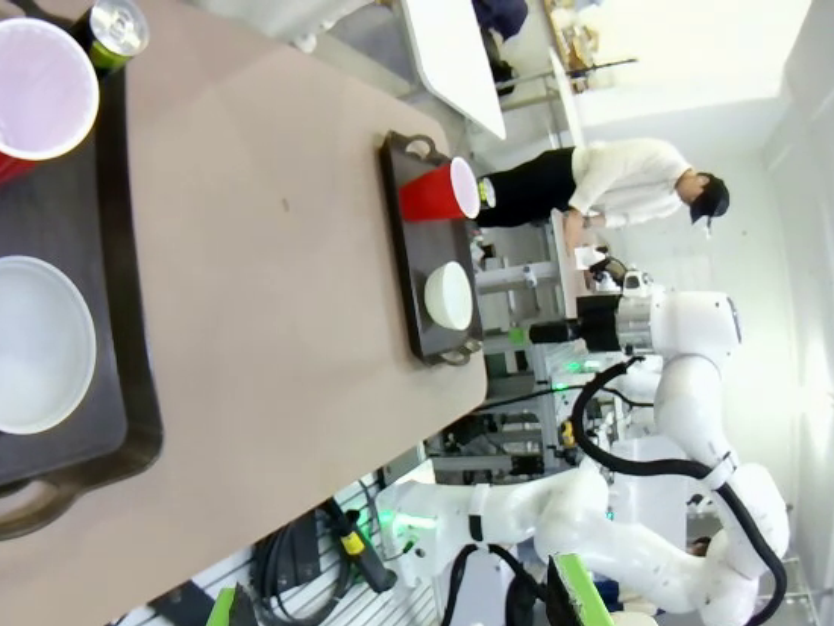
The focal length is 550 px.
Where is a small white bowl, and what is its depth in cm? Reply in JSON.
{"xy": [446, 288], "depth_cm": 87.2}
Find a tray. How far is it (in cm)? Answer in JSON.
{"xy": [426, 246], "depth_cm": 94.0}
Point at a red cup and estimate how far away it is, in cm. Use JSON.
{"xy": [443, 193], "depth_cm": 85.5}
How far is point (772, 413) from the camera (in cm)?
404.0
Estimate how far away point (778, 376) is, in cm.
397.4
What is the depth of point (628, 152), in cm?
206.7
